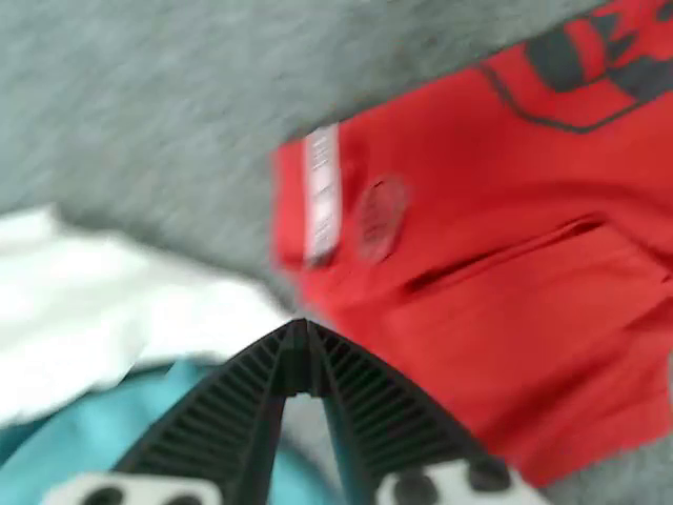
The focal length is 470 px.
The real width of the white label is roughly 15 millimetres.
Based on the photo, the length of the white label is estimated at 57 millimetres.
